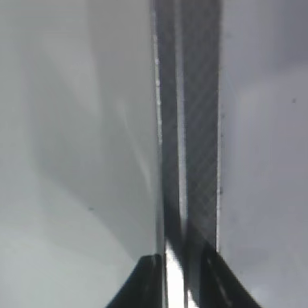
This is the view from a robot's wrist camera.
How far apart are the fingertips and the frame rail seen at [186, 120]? The frame rail seen at [186, 120] is 53mm away.
